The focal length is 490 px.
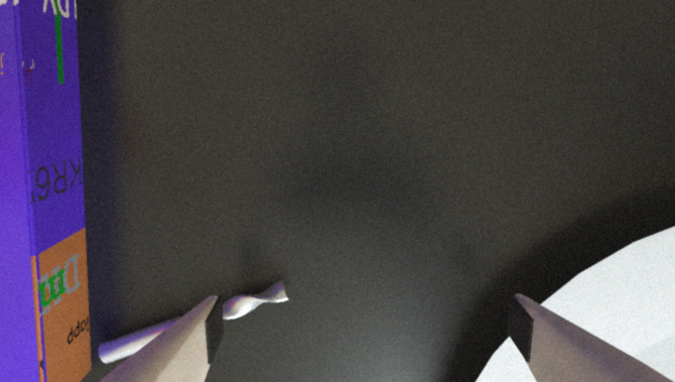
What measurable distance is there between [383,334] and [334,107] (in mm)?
92

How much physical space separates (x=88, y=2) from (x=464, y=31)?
0.427 ft

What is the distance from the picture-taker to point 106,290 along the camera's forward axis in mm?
194

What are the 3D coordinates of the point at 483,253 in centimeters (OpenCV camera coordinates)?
(5.6, 2.4, 18.9)

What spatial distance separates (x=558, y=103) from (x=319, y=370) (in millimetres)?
138

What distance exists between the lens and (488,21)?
6.72 inches

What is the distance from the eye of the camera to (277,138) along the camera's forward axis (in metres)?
0.180

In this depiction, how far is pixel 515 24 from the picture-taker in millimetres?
171

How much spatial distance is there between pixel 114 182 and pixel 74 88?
3.6 centimetres

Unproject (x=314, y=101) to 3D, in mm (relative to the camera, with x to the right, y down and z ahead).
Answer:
(-8, -32, 177)

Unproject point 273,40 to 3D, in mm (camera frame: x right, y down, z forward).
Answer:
(-22, -52, 172)

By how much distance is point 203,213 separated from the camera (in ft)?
0.611

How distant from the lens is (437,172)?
18.2 cm

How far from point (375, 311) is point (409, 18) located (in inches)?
4.35

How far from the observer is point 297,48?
0.173 m

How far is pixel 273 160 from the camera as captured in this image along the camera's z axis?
0.596 feet

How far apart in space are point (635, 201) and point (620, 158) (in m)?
0.018

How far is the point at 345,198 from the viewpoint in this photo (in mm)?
185
